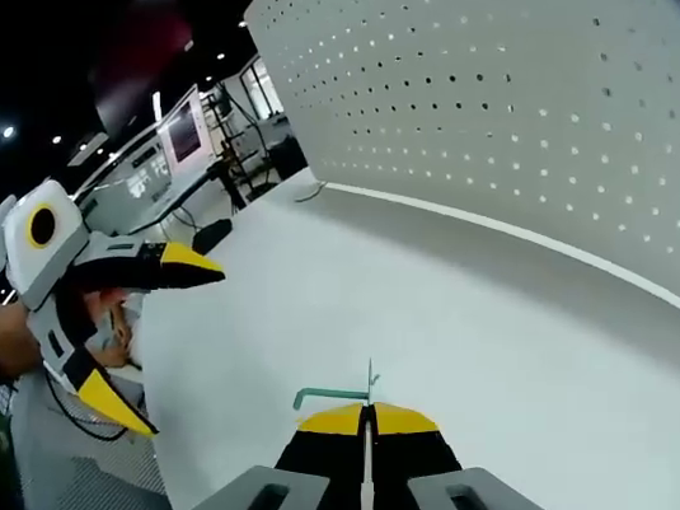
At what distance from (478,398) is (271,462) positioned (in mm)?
151

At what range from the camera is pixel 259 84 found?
4739 mm

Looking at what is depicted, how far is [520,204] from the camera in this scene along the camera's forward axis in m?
0.202

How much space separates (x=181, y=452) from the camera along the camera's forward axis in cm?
17.0

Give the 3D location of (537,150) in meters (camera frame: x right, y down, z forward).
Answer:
(0.151, -0.088, 0.158)

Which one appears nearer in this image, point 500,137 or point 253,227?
point 500,137

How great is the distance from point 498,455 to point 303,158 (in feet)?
8.587

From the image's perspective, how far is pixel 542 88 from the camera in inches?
4.80

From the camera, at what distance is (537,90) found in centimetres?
12.7

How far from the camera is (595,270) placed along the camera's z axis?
6.09 inches

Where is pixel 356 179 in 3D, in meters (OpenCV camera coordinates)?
(0.023, -0.113, 0.392)

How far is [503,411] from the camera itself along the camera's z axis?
0.393 feet

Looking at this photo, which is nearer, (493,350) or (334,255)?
(493,350)

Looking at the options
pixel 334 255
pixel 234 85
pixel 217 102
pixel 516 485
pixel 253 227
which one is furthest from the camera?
pixel 234 85

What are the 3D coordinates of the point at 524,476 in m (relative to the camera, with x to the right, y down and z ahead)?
(0.099, 0.121, 0.083)

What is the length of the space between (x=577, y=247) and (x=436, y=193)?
16.4 centimetres

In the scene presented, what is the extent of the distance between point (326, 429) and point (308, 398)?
117 millimetres

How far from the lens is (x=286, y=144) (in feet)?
7.799

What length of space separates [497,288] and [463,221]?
101 millimetres

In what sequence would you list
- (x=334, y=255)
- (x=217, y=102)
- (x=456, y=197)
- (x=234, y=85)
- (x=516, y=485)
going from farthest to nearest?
(x=234, y=85)
(x=217, y=102)
(x=334, y=255)
(x=456, y=197)
(x=516, y=485)

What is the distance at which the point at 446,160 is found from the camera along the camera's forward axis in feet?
0.799

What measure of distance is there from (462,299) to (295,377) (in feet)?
0.489

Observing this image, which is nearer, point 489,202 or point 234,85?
point 489,202
